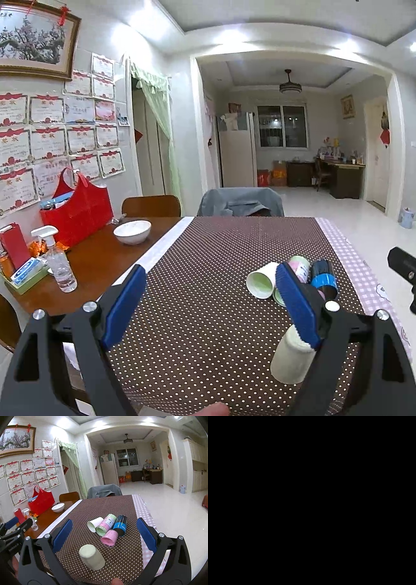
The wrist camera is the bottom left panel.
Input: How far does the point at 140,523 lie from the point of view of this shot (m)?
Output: 0.098 m
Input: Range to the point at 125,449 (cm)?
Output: 441.5 cm
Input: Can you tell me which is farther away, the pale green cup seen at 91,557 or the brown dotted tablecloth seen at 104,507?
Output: The brown dotted tablecloth
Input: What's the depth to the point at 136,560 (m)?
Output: 0.218 m
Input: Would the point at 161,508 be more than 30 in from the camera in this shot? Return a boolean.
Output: True
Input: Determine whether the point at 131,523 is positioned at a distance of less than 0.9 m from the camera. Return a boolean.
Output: True
